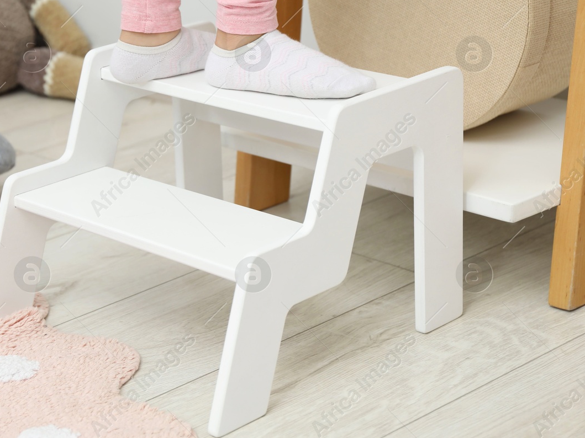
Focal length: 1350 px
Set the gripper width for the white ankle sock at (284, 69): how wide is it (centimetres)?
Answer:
6
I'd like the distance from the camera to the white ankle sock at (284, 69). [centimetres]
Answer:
129
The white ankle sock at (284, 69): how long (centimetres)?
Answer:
16
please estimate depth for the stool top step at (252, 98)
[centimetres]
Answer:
131
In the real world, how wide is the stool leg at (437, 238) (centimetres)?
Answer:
5
